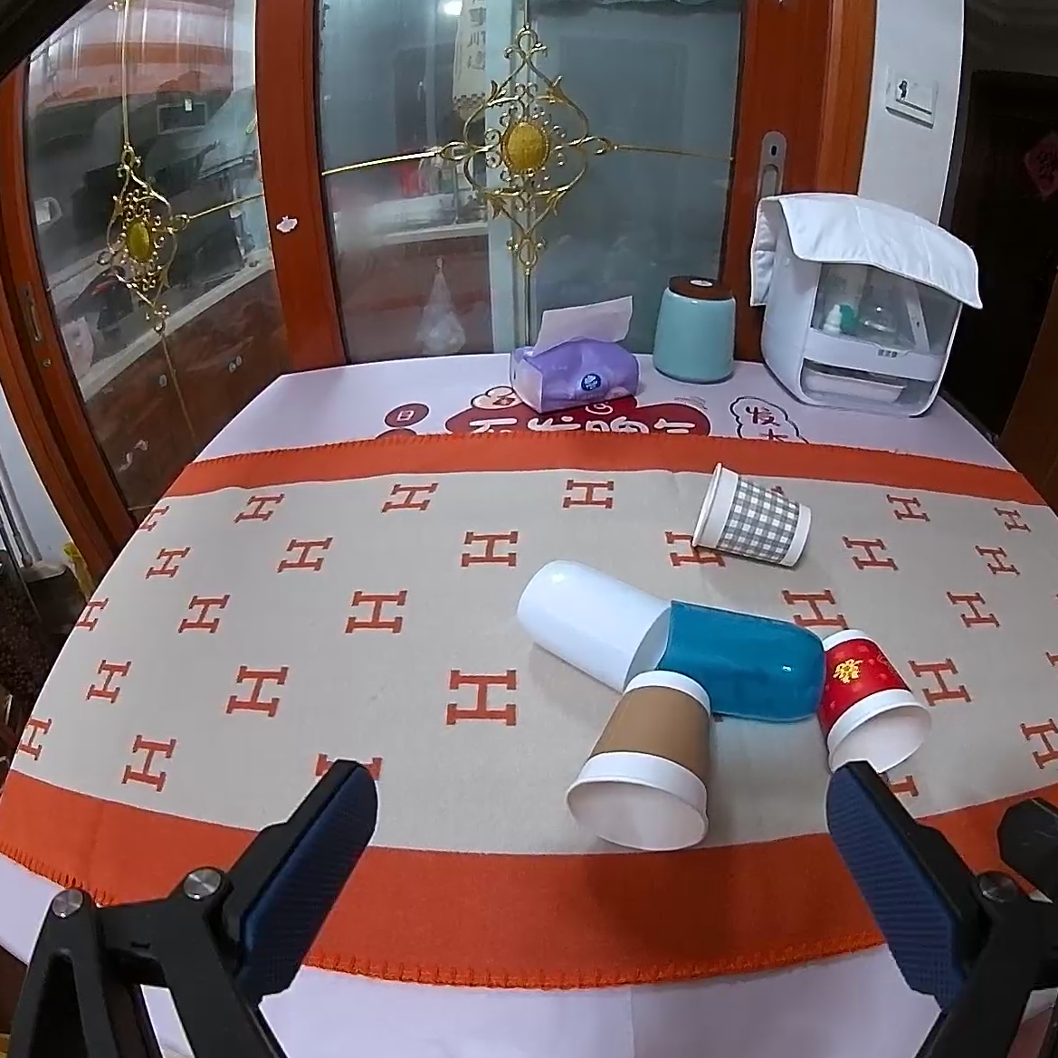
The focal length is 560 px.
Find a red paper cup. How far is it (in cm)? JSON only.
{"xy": [872, 719], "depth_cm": 28.3}
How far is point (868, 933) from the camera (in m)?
0.252
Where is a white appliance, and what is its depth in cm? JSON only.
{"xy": [862, 290], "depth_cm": 57.6}
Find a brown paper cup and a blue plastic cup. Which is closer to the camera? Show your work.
Brown paper cup: at (636, 792), depth ≈ 26.3 cm
Blue plastic cup: at (762, 670), depth ≈ 32.1 cm
Comparison: 26.3 < 32.1
Closer to the camera: brown paper cup
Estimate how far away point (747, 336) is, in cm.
76.0
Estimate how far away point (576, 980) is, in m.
0.241
